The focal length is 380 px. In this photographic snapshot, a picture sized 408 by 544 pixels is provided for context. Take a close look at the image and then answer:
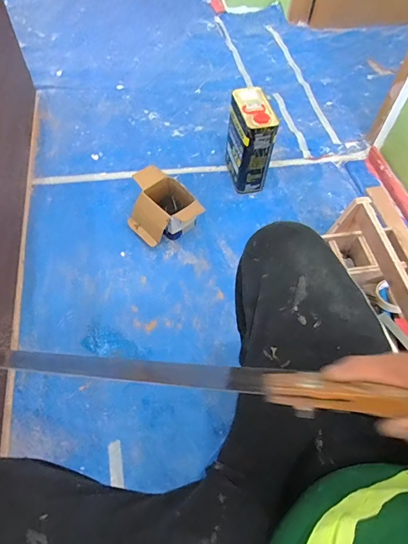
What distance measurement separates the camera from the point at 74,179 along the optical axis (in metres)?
1.146

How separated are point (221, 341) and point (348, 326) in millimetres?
478

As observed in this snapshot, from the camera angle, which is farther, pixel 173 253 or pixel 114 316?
pixel 173 253

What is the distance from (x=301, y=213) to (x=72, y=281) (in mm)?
658

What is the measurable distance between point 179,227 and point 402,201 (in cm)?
65.6

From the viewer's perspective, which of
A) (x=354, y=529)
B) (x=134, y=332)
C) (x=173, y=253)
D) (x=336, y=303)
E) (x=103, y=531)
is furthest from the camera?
(x=173, y=253)

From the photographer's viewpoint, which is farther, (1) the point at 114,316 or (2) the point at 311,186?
(2) the point at 311,186

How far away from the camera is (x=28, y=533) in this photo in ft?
1.117

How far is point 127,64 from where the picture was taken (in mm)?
1439

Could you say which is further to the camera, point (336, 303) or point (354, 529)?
point (336, 303)

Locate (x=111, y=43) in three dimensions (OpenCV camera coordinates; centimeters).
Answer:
(-37.0, -91.6, 152.1)

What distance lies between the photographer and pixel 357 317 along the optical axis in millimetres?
470

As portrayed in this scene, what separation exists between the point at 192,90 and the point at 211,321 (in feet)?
2.960

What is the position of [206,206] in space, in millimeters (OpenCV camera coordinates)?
(8, -196, 1130)

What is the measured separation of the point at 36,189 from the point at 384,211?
1.021m

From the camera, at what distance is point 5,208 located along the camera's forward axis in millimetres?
932

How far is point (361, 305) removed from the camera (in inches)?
19.08

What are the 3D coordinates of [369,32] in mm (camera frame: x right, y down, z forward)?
(723, -1046, 1654)

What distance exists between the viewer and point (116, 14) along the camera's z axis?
1.645m

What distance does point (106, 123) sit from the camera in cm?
127.0

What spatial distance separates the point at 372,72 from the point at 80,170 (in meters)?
1.191

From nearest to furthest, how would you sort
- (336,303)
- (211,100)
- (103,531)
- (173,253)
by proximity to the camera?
(103,531) → (336,303) → (173,253) → (211,100)

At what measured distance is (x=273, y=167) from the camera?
1209 millimetres
